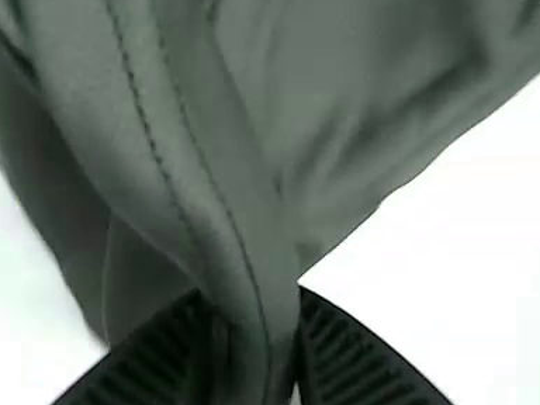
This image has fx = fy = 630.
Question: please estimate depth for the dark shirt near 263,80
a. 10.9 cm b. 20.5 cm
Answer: b

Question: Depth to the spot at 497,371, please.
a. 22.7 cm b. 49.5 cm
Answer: a

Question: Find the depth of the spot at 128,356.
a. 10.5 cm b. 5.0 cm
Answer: a

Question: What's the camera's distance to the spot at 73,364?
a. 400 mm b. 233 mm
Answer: b

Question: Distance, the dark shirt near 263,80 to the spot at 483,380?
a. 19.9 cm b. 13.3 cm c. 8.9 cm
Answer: b

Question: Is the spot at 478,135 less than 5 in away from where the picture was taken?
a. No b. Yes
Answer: a

